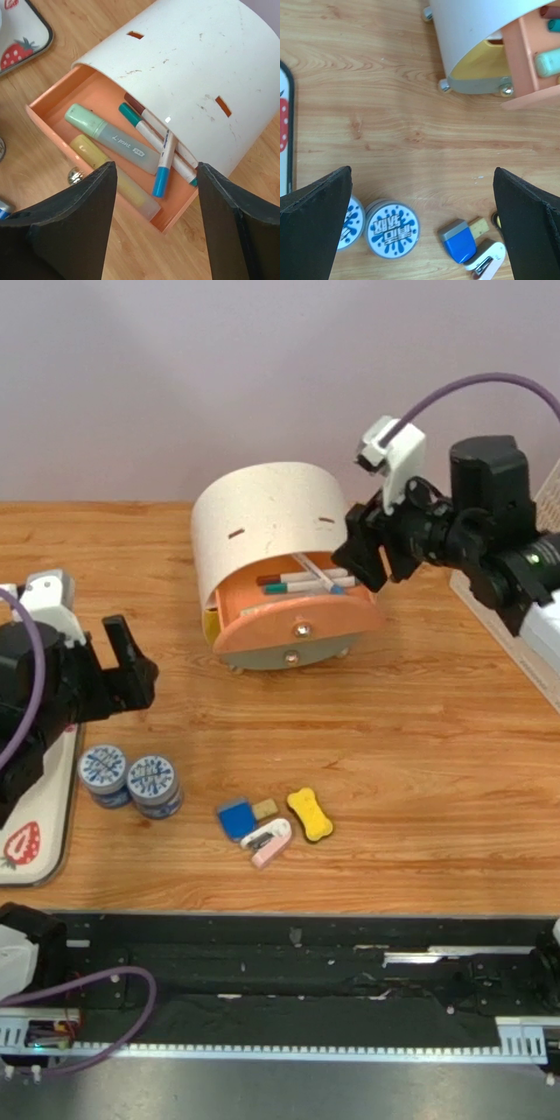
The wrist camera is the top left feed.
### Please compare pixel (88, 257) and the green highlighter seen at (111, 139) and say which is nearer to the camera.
pixel (88, 257)

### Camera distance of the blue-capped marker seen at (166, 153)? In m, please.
0.262

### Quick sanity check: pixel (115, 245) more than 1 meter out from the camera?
no

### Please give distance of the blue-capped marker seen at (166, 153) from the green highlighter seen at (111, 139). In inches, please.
2.3

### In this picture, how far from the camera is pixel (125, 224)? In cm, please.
42.7

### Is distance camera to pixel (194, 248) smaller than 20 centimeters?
no

